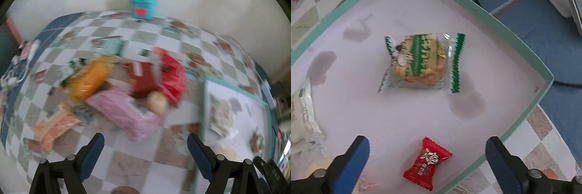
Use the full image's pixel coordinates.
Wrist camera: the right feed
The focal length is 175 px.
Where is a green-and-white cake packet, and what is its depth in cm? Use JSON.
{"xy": [423, 60], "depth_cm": 15.4}
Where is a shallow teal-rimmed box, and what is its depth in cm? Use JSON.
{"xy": [498, 56], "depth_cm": 17.0}
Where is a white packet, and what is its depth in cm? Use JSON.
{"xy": [300, 114], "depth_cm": 16.2}
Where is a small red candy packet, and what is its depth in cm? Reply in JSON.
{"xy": [427, 164], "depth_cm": 13.9}
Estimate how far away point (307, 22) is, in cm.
23.3
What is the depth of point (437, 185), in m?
0.14
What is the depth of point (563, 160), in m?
0.13
